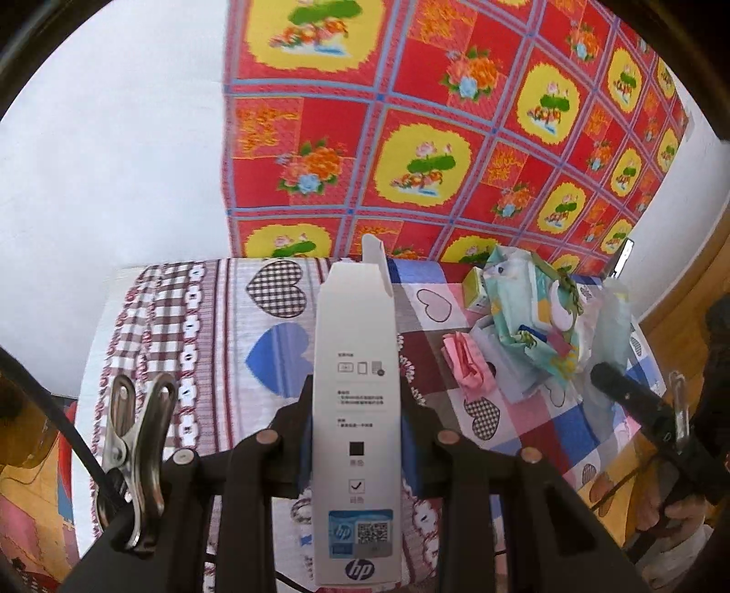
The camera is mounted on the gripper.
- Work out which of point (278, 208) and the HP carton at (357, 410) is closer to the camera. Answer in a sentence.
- When point (278, 208) and the HP carton at (357, 410) are compared by distance to the camera, the closer is the HP carton at (357, 410).
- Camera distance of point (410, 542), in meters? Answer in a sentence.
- From where the picture was taken, point (410, 542) is about 0.184 m away.
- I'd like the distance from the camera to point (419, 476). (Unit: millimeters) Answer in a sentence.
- From the lens, point (419, 476) is about 67 mm away.
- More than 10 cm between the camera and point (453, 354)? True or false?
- True
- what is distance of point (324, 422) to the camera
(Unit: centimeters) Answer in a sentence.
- Point (324, 422) appears at a camera distance of 9.1 cm.
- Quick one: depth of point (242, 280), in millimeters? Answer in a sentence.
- Point (242, 280) sits 324 mm from the camera.
